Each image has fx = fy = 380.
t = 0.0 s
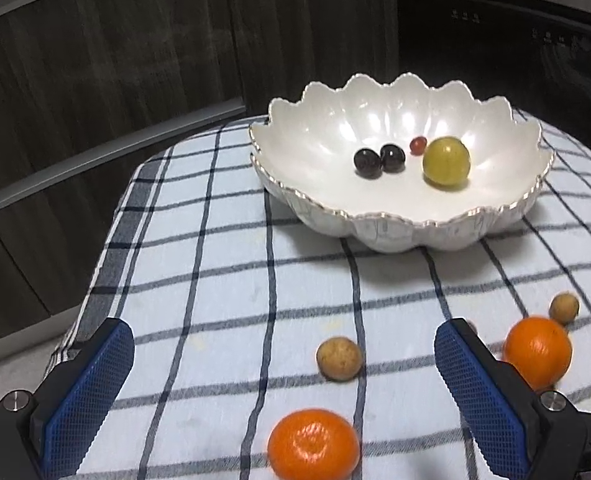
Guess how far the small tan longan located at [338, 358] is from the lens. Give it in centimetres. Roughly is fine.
21 cm.
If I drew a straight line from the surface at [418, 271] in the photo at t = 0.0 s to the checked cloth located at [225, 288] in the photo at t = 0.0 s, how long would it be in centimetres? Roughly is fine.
15 cm.
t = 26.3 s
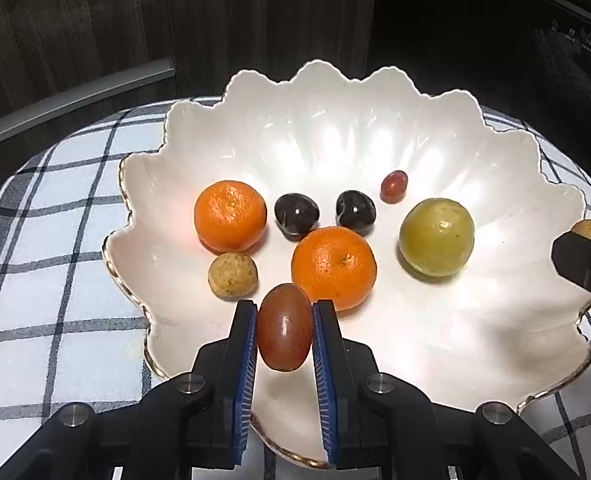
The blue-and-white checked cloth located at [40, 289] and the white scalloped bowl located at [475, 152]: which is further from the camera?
The white scalloped bowl.
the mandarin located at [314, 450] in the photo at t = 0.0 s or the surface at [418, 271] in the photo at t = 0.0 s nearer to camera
The mandarin located at [314, 450] in the photo at t = 0.0 s.
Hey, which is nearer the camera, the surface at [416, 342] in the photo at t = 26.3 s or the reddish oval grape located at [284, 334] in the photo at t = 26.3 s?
The reddish oval grape located at [284, 334] in the photo at t = 26.3 s.
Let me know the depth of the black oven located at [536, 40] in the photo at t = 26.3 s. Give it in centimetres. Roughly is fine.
42 cm.
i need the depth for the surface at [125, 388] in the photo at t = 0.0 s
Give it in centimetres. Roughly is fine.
22 cm.
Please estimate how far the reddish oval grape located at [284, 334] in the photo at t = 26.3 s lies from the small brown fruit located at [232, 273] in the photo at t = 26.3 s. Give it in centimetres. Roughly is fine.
10 cm.
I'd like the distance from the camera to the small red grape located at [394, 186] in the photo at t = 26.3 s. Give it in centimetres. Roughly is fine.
27 cm.
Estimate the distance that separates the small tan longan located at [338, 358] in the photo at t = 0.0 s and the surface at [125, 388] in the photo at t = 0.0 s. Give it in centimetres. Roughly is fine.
14 cm.
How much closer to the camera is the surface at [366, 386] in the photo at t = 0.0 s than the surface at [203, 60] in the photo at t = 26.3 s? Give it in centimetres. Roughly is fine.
37 cm.
